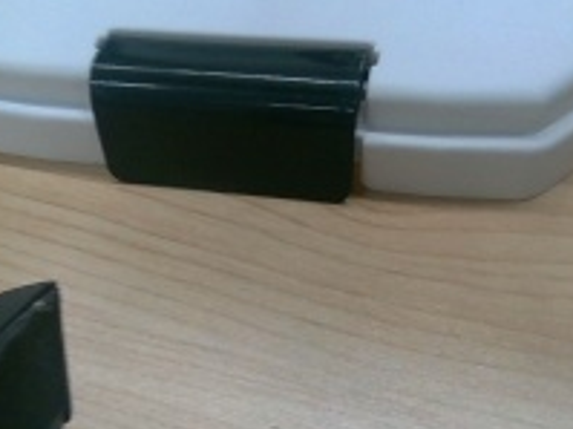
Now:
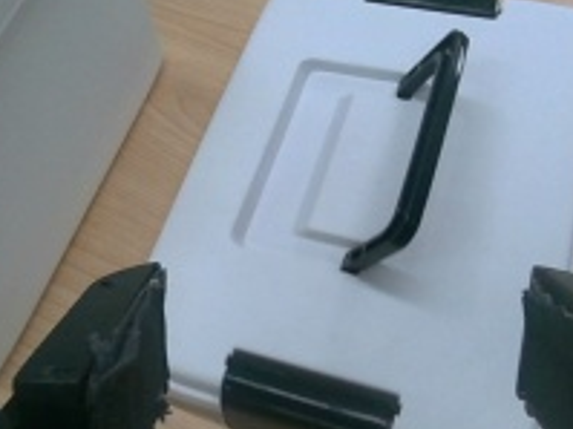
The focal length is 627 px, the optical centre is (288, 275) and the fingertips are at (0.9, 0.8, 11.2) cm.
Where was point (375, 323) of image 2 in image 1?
out of view
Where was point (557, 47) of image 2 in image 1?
out of view
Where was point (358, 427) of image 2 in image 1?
[316, 96]
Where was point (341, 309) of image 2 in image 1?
out of view
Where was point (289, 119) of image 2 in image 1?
out of view
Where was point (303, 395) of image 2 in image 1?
[224, 70]
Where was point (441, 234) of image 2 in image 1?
out of view
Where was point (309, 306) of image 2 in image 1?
out of view
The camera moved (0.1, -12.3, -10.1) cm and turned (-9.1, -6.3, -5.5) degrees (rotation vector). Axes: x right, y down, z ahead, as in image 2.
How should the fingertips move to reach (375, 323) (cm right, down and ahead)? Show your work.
Match in image 1: out of view, so can't triangulate
Estimated depth ≈ 25.3 cm
Right of the camera = (x − centre x) × depth / focal length = (375 − 288) × 25.3 / 627 = 3.5 cm
Down from the camera = (y − centre y) × depth / focal length = (323 − 275) × 25.3 / 627 = 1.9 cm
From the fingertips = (right, down, depth) − fingertips = (3.5, 1.9, 25.3) − (0.9, 0.8, 11.2) = (2.6, 1.1, 14.1) cm
Is that point where the fingertips would close? no
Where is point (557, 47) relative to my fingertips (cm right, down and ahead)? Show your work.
Match in image 1: out of view, so can't triangulate
Estimated depth ≈ 29.8 cm
Right of the camera = (x − centre x) × depth / focal length = (557 − 288) × 29.8 / 627 = 12.8 cm
Down from the camera = (y − centre y) × depth / focal length = (47 − 275) × 29.8 / 627 = -10.8 cm
From the fingertips = (right, down, depth) − fingertips = (12.8, -10.8, 29.8) − (0.9, 0.8, 11.2) = (11.9, -11.6, 18.6) cm
Is that point where the fingertips would close? no
